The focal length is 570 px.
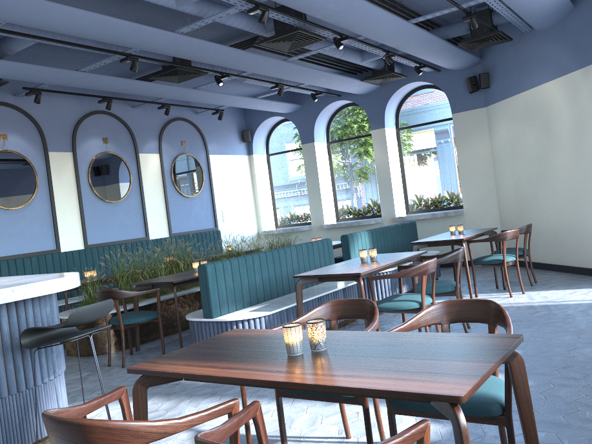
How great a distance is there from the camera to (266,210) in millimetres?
12738

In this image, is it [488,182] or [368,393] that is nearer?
[368,393]

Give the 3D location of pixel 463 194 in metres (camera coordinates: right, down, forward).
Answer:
(2.92, -0.48, 9.96)

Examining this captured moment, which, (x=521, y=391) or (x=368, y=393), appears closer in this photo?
(x=368, y=393)

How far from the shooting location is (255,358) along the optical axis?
2304 mm

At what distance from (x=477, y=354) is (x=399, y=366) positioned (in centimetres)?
28

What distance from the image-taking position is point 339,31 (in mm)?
8452

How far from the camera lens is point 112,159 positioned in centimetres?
960

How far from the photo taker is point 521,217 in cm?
900

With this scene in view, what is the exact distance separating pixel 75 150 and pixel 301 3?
16.3 feet

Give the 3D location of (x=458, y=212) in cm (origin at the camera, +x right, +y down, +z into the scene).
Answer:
(281, -16, 987)

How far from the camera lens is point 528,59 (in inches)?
326

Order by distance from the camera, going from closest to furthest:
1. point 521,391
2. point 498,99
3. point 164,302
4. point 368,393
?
point 368,393 < point 521,391 < point 164,302 < point 498,99

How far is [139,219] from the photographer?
9973mm

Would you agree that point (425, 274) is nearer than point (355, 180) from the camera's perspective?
Yes

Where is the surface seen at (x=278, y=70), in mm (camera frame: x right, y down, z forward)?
(-253, -2201, 8295)

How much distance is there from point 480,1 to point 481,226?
4.29 metres

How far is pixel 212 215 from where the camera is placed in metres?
11.5

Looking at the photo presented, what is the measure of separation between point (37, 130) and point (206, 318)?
5028mm

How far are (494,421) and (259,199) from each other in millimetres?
10465

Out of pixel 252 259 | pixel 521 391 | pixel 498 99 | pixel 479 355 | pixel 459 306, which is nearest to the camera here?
pixel 479 355

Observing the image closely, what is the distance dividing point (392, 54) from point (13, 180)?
18.9 feet

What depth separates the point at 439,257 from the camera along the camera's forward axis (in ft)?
18.7
